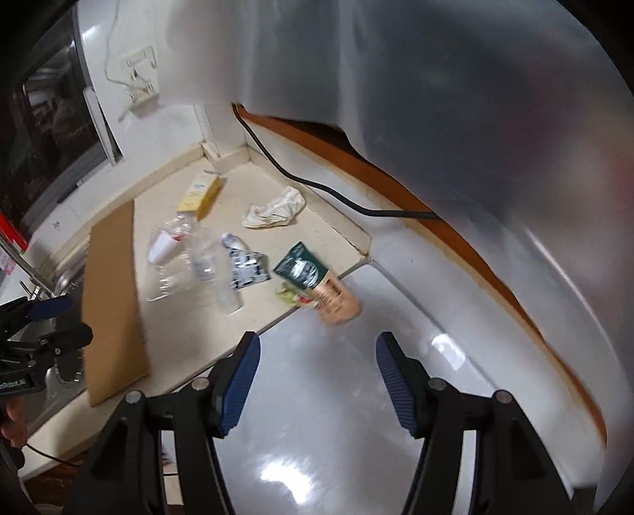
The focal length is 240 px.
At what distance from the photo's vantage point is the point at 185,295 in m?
0.328

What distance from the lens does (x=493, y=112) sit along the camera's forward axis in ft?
0.263

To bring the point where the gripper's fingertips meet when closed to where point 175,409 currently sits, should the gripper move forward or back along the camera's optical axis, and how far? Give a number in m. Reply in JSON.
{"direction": "back", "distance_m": 0.070}

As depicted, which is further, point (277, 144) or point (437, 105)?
point (277, 144)

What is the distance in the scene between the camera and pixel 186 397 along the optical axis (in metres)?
0.065

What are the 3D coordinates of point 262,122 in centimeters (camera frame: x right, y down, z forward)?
(-10.2, -27.1, 37.3)

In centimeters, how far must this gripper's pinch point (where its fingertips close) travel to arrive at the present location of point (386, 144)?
13.5

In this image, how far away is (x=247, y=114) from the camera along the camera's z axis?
0.396m

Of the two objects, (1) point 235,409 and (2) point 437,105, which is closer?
(1) point 235,409

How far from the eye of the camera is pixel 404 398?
2.98 inches

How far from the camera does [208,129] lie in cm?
45.1

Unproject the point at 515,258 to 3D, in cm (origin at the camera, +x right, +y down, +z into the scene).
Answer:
(11.9, -0.8, 11.0)

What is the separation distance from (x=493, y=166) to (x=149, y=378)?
0.422 meters

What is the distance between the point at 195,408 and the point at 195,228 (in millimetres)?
415

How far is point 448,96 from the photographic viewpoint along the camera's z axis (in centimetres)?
9.4

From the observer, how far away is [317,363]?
27.4 centimetres

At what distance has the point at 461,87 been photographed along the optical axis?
0.276ft

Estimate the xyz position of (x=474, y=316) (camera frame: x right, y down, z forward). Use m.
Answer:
(0.169, 0.049, 0.221)

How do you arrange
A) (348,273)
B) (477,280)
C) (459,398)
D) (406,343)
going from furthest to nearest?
(348,273) > (406,343) > (477,280) > (459,398)

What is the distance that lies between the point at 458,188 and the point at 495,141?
4.1 cm

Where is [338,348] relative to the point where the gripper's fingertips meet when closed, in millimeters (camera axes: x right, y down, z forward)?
(24, 56, 153)

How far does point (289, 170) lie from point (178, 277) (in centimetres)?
26.3

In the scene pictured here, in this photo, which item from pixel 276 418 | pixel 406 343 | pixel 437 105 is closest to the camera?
pixel 437 105

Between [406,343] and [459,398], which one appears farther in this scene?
[406,343]

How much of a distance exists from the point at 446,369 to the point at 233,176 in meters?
0.546

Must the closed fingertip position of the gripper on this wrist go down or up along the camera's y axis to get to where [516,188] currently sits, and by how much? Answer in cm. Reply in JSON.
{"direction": "up", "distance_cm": 8.2}

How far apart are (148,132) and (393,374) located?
2.300 ft
